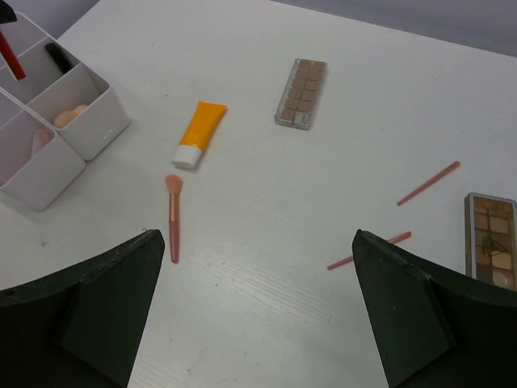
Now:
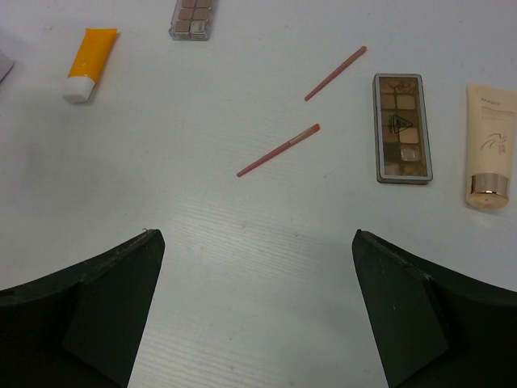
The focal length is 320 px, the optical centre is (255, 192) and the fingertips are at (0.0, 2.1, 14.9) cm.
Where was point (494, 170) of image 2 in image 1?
out of view
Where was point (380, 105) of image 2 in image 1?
[474, 224]
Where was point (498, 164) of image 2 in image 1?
out of view
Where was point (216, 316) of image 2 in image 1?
out of view
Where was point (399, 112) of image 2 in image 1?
[492, 235]
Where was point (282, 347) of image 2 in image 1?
out of view
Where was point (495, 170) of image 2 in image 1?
out of view
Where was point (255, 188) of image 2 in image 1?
[344, 284]
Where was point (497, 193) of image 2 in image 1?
out of view
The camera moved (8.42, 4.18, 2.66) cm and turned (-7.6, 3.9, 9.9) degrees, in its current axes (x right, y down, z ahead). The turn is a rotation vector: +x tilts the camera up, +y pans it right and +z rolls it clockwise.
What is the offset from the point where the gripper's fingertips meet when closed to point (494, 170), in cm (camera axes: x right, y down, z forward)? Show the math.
Match in image 1: out of view, so can't triangulate
Estimated depth ≈ 28.5 cm
Right of the camera ≈ 21.7 cm
Down from the camera ≈ -2.0 cm
From the fingertips = (right, down, depth) - fingertips = (21.7, -2.0, 28.5) - (0.0, 2.1, 14.9) = (21.7, -4.1, 13.6) cm
Would closing now pinch that exact spot? no
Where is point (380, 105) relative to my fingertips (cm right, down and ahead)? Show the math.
Match in image 1: (474, 224)
Lens distortion: small
With the camera's turn undone = (474, 224) rotated by (7.6, -3.9, -9.9) degrees = (443, 146)
Shift in x = 443 - 380 = 63 px
Pixels from centre = 443 - 255 = 188 px
Depth = (focal length × move right - pixels from centre × move ahead) / shift = (320 × 8.42 - 188 × 2.66) / 63 = (2694.4 - 500.08) / 63 = 2194.32 / 63 = 34.8 cm
Right of the camera ≈ 13.8 cm
Down from the camera ≈ -9.6 cm
From the fingertips = (right, down, depth) - fingertips = (13.8, -9.6, 34.8) - (0.0, 2.1, 14.9) = (13.8, -11.7, 19.9) cm
Would closing now pinch that exact spot? no
